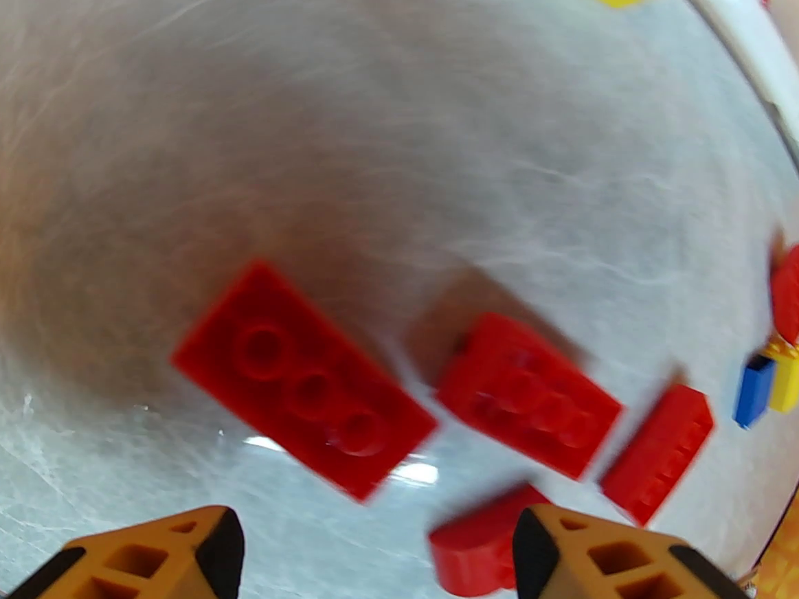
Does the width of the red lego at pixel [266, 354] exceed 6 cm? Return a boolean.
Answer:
false
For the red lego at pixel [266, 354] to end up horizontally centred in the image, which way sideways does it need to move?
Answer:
right
